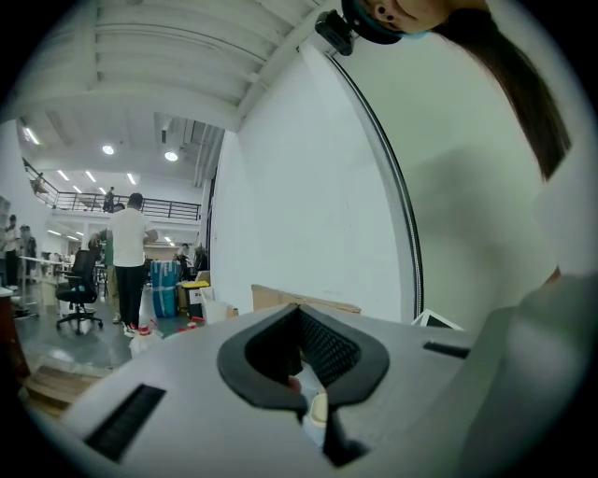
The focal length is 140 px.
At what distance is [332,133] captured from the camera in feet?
1.289

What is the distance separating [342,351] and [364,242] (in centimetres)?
26.8

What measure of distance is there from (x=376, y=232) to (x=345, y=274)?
125 millimetres

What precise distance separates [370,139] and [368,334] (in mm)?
407

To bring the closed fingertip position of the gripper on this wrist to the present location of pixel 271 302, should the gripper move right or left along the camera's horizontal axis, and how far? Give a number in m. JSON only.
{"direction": "left", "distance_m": 0.125}

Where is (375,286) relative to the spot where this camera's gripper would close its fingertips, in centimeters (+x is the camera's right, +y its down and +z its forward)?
(15.3, 5.0, 15.3)

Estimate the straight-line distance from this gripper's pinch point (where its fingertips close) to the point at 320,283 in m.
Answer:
0.305

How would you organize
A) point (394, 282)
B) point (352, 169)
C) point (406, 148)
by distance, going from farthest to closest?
point (406, 148)
point (352, 169)
point (394, 282)

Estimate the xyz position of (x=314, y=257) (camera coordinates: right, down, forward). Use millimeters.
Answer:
(50, 62, 426)

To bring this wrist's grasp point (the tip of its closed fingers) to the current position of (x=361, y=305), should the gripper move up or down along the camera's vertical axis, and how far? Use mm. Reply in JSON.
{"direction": "down", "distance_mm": 100}

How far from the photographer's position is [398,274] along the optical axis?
230 mm

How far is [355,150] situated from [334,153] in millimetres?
76

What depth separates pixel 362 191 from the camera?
30.7 cm

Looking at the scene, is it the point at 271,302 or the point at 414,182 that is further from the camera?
the point at 271,302

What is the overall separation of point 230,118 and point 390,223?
84.76 inches

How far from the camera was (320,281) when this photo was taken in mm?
397

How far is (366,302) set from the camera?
27.1 cm

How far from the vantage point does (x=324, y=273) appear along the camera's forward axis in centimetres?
38.8

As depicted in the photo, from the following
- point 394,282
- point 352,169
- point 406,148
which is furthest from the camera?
point 406,148

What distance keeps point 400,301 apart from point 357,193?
0.252 meters

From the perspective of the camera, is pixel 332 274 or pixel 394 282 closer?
pixel 394 282

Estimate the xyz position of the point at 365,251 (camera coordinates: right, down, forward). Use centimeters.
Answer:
(14.9, 3.2, 29.1)

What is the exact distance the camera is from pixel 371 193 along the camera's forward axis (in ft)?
0.942

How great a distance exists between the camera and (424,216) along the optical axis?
37.0 centimetres

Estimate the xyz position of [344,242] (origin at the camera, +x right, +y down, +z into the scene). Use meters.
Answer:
(0.116, 0.014, 0.342)

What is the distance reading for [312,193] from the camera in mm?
450

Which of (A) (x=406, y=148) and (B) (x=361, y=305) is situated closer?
(B) (x=361, y=305)
